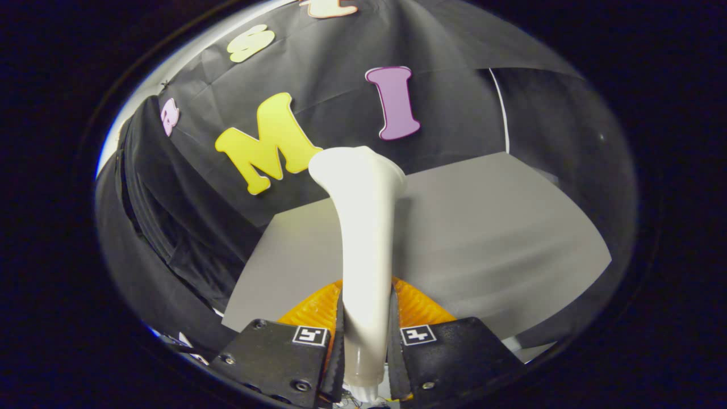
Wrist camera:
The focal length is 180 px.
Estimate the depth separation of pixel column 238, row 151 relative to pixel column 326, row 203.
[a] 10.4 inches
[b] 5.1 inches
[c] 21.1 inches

b

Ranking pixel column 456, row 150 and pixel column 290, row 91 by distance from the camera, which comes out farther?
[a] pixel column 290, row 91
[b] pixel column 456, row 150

b

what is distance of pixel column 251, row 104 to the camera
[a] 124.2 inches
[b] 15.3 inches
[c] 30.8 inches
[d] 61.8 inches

b

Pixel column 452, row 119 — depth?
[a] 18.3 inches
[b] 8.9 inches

a

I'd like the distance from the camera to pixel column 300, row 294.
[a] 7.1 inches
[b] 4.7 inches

a

